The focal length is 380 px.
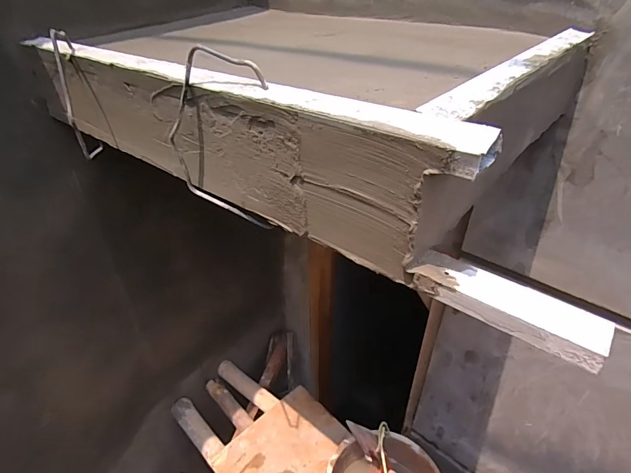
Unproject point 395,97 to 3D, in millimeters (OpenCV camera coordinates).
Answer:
(78, -135, 365)

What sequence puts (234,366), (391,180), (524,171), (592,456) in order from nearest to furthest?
(391,180) → (524,171) → (592,456) → (234,366)

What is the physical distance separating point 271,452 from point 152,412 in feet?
1.390

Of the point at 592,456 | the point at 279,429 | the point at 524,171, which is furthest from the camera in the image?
the point at 279,429

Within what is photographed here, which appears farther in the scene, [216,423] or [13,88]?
[216,423]

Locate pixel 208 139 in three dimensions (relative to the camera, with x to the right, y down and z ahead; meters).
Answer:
(-0.114, -0.103, 0.401)

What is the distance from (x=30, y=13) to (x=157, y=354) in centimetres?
92.6

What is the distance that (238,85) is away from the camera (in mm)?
347

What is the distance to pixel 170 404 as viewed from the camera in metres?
1.310

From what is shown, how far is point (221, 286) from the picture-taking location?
4.353ft

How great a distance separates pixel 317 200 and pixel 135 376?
3.491 ft

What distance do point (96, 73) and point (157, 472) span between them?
143.9 cm

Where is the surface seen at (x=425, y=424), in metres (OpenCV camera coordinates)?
(0.374, 0.639, 1.276)

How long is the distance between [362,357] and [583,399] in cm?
188.2

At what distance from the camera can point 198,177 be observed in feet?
1.487

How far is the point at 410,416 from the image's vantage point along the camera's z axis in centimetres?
135.3

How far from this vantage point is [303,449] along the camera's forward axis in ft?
3.885

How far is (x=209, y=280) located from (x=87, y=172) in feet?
1.866

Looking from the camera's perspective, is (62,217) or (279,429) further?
(279,429)

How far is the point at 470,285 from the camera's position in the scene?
28.1cm

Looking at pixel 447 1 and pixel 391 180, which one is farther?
pixel 447 1

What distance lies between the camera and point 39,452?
36.28 inches

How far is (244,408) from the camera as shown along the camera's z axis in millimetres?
1331
